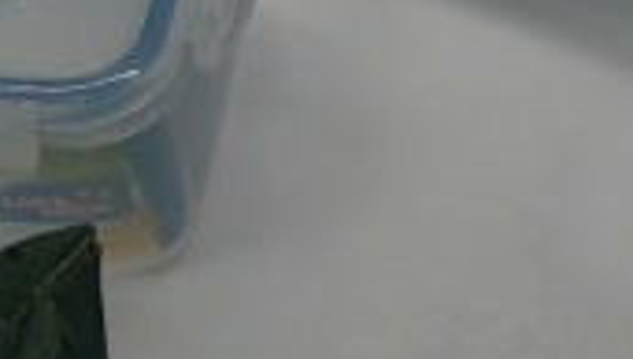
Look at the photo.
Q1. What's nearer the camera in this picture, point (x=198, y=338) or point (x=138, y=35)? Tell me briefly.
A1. From the camera's viewpoint, the closer of point (x=198, y=338) and point (x=138, y=35) is point (x=138, y=35).

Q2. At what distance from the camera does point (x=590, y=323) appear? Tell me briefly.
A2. The z-distance from the camera to point (x=590, y=323) is 18.7 cm.

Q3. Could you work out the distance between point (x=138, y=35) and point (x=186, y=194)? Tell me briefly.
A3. Measured point to point, point (x=138, y=35) and point (x=186, y=194) are 4.0 cm apart.

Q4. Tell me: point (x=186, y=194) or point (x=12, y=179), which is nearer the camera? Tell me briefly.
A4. Of point (x=186, y=194) and point (x=12, y=179), the shallower in depth is point (x=12, y=179).

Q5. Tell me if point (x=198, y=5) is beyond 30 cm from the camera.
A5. No

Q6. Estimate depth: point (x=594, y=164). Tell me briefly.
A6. The z-distance from the camera to point (x=594, y=164) is 21.2 cm.

